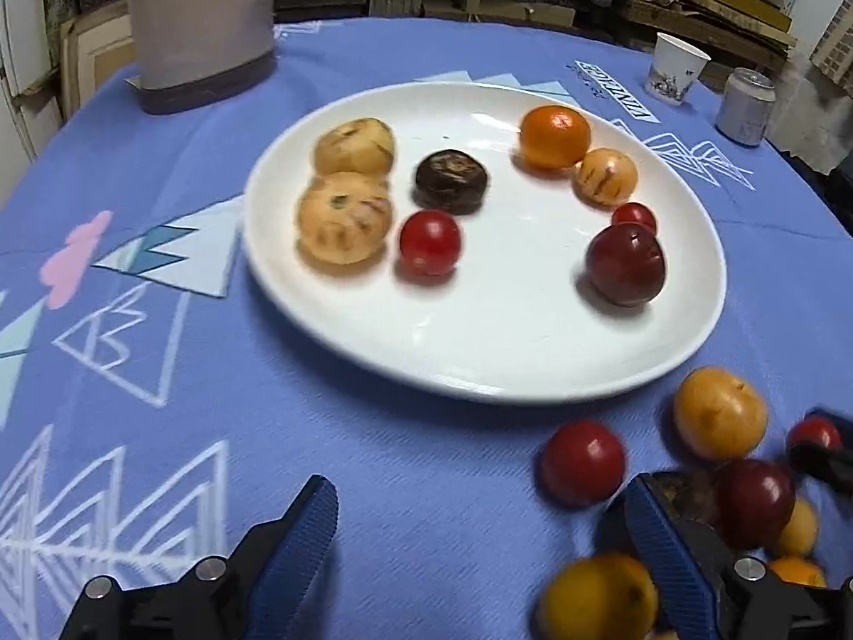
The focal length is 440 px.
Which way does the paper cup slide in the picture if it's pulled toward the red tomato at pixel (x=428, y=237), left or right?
left
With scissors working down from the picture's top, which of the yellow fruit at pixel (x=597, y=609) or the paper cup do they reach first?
the paper cup
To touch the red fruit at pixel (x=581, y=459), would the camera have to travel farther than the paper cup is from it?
no
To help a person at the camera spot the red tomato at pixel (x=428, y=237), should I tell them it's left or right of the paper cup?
left
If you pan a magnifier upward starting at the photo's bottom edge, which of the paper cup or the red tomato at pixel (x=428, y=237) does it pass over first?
the red tomato
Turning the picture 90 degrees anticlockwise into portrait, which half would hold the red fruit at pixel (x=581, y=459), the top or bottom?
top
